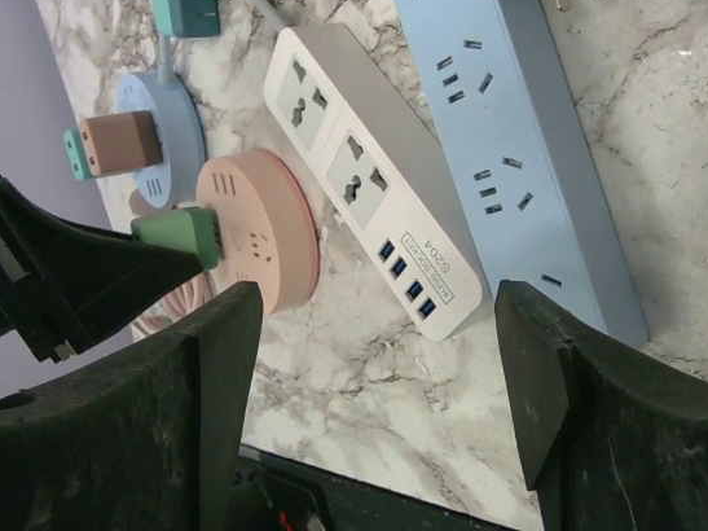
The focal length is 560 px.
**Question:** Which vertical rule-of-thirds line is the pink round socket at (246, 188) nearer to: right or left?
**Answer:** left

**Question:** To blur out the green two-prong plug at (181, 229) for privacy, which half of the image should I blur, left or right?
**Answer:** left

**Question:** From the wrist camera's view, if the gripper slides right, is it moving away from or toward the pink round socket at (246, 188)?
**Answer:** away from

